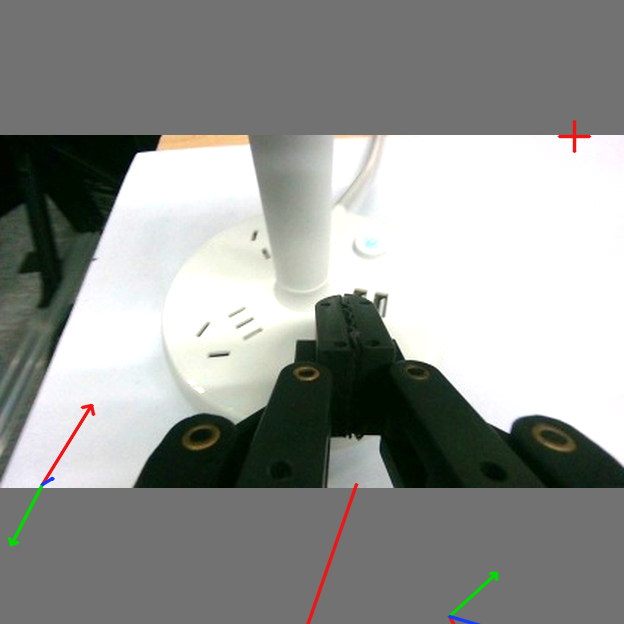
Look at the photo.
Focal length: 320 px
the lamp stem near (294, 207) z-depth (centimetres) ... 9.2
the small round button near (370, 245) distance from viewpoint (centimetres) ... 14.8
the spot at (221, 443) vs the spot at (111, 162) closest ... spot at (221, 443)
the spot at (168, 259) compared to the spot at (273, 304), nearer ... spot at (273, 304)
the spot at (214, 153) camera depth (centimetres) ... 26.4
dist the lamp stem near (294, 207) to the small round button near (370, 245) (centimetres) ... 6.4
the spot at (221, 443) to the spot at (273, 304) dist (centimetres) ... 7.8
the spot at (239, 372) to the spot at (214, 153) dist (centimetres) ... 22.2
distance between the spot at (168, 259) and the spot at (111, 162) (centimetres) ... 110.0
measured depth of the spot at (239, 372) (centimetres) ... 11.4
